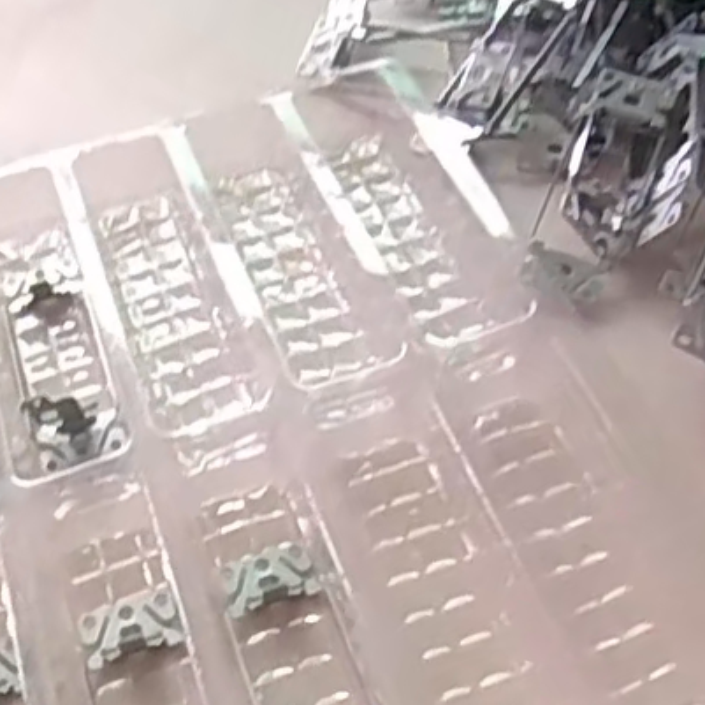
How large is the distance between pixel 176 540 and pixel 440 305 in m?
0.146

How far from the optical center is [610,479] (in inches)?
14.76

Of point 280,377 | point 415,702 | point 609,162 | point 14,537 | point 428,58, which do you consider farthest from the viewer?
point 428,58

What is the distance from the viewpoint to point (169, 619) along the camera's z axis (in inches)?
13.40

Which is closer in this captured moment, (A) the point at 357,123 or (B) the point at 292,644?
(B) the point at 292,644

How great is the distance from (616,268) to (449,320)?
0.245 feet

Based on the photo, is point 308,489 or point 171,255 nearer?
point 308,489

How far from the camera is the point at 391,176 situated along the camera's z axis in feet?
1.543

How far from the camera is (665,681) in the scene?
0.327 metres

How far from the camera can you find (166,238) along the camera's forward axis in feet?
1.452

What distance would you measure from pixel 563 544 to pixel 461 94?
227mm

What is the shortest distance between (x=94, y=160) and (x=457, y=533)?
0.237 m

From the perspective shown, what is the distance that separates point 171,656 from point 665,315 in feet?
0.767

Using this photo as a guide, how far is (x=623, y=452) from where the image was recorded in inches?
15.03

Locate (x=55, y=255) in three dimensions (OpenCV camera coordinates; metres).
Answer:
(-0.130, -0.042, 0.437)

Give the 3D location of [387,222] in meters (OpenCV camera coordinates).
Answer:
(0.015, -0.057, 0.453)

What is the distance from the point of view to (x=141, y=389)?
401 mm

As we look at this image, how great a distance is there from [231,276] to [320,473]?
10.1 centimetres

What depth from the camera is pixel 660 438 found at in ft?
1.263

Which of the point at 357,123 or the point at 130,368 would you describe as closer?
the point at 130,368

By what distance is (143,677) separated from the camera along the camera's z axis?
0.330m

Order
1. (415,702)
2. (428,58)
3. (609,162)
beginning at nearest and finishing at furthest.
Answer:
(415,702) → (609,162) → (428,58)

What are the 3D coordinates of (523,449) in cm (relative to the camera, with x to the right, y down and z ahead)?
(6.3, 3.6, 38.2)
